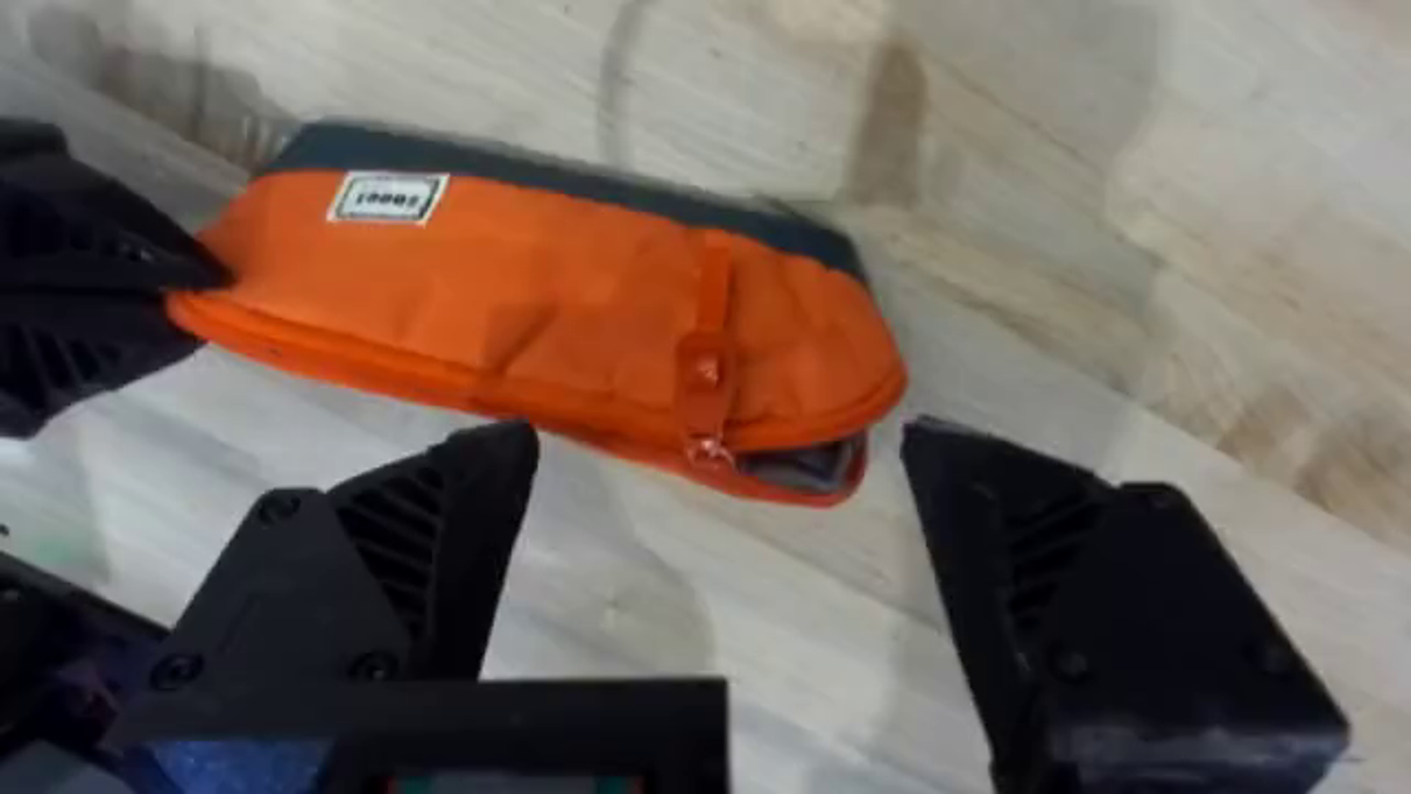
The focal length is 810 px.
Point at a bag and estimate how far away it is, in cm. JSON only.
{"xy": [477, 279], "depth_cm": 23.7}
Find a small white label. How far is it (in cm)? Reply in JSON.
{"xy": [384, 197], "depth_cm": 25.8}
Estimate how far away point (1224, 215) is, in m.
0.263
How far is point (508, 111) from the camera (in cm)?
28.3
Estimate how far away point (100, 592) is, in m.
0.441
